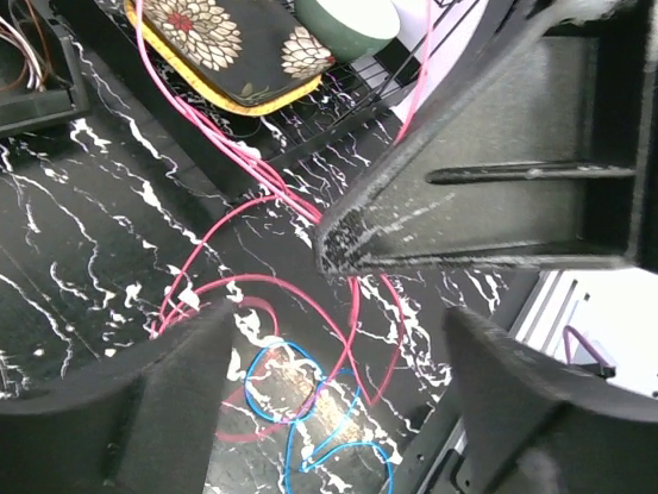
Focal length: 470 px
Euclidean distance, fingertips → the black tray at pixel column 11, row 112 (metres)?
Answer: ~0.380 metres
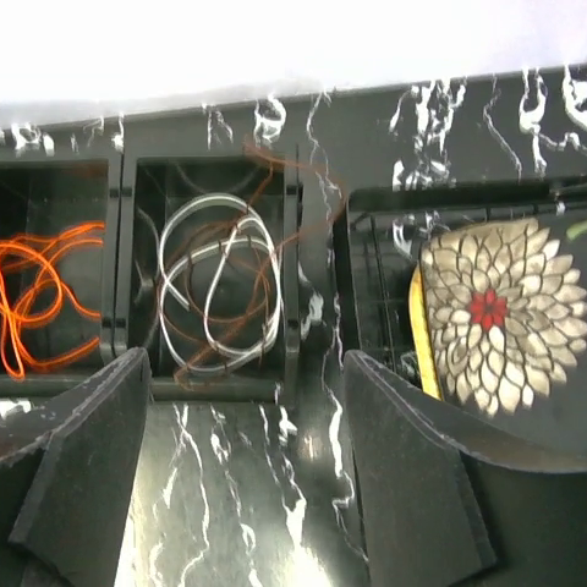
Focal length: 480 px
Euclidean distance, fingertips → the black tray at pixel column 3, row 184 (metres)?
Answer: ~0.315 metres
